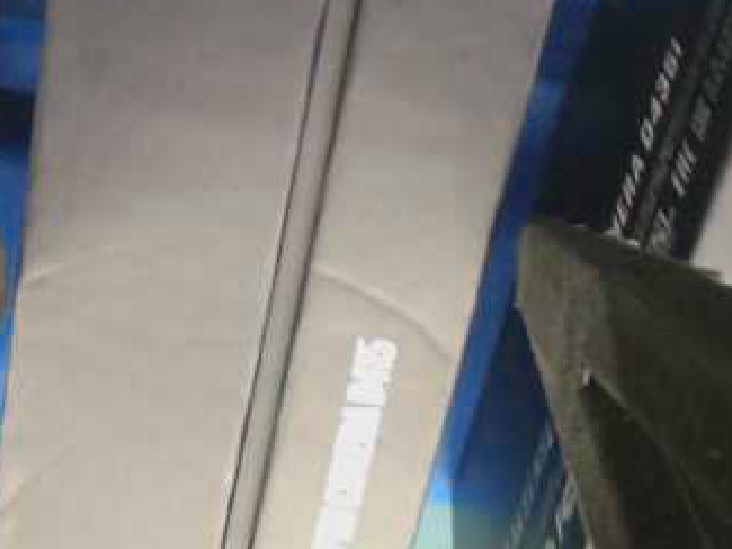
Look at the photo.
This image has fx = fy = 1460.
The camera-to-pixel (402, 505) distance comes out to 18.3 cm.
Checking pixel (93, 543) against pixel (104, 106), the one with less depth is pixel (104, 106).
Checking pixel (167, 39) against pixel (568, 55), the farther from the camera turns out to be pixel (568, 55).
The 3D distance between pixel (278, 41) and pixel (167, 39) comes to 1.2 cm.
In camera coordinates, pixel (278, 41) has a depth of 15.7 cm.
